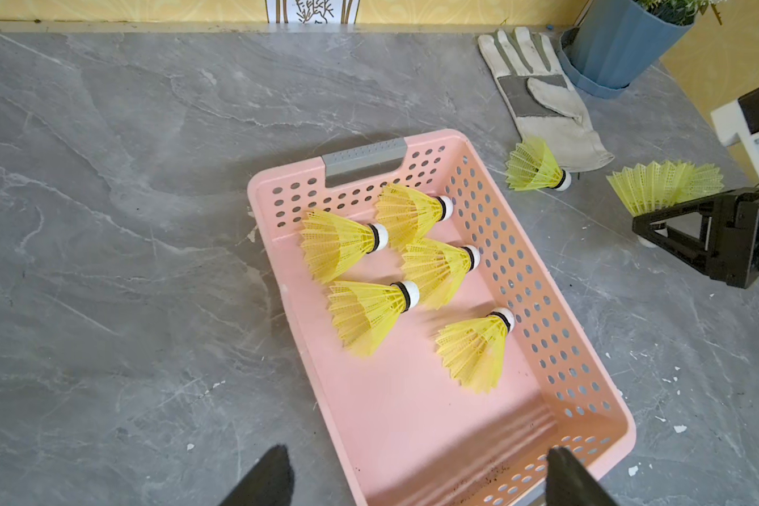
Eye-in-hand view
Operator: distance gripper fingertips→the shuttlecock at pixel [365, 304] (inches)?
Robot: 8.3 inches
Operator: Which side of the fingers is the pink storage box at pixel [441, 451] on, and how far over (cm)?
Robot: right: 2.5 centimeters
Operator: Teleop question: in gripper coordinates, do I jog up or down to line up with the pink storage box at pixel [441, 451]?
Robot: down
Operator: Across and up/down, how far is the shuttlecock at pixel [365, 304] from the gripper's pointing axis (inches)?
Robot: left: 1.4 inches / down: 3.2 inches
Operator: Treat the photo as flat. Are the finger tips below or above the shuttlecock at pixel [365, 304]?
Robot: below
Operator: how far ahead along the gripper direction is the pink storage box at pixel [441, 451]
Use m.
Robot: 0.156 meters
